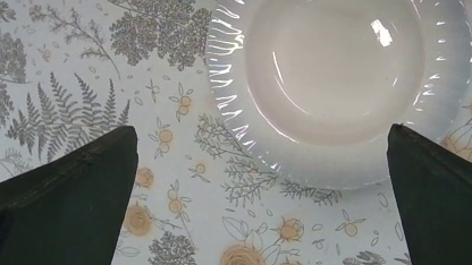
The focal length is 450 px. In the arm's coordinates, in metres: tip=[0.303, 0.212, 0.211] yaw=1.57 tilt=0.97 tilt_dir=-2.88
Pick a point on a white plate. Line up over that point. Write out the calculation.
White plate: at (339, 42)
Where the gripper would land: (357, 117)
Offset right in the image ≈ -0.012 m
Offset up in the image ≈ 0.054 m
Image right, in the arm's axes = (cos(yaw), sin(yaw)) = (cos(1.57), sin(1.57)) = (0.001, 1.000)
Image up, in the arm's axes = (-sin(yaw), cos(yaw)) = (-1.000, 0.001)
Move = offset right * image right + offset up * image up = -0.012 * (0.001, 1.000) + 0.054 * (-1.000, 0.001) = (-0.054, -0.012) m
New position = tip + move = (0.303, 0.212) + (-0.054, -0.012) = (0.249, 0.200) m
Length of the move = sqrt((-0.054)^2 + (-0.012)^2) = 0.055 m
Lined up before the move (within 0.02 m)? 0.055 >= 0.02, so no
